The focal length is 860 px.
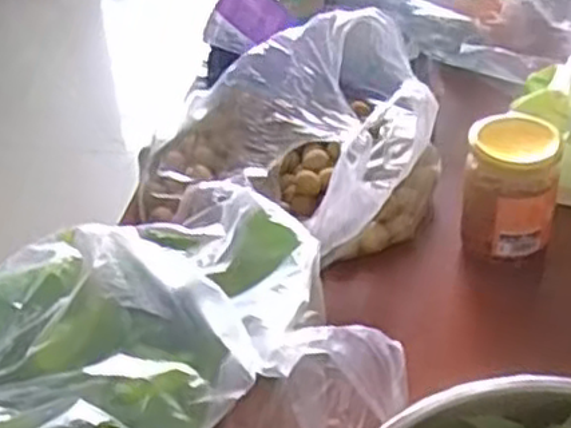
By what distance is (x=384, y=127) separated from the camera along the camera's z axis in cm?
75.5

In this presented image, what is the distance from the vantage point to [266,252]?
0.59 meters

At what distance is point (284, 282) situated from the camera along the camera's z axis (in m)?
0.56

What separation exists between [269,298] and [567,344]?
0.34 metres

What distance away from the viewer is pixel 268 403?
1.965 ft

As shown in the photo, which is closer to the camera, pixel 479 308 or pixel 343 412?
pixel 343 412

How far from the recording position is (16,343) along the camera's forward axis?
0.53 meters

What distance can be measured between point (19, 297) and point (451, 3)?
1.946 ft

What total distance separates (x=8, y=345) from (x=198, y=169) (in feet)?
0.94

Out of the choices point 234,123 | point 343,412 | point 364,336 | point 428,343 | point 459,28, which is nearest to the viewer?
point 364,336

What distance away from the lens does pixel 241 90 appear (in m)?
0.81

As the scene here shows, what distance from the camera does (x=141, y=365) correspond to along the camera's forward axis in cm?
50.9

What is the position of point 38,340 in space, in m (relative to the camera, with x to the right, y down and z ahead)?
(-0.151, 0.077, 0.533)

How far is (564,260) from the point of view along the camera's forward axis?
2.460ft

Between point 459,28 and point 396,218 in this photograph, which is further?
point 459,28

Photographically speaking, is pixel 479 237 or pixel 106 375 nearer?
pixel 106 375

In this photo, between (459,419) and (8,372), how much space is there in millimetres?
269

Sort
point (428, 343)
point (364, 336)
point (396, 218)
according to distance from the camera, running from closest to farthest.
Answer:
point (364, 336) < point (428, 343) < point (396, 218)

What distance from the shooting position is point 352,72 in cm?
83.0

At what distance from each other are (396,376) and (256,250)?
0.474ft

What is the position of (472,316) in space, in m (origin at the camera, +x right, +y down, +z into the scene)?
(0.157, 0.086, 0.716)

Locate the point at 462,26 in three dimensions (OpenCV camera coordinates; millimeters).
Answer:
(188, -200, 917)

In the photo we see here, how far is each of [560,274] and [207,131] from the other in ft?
1.15
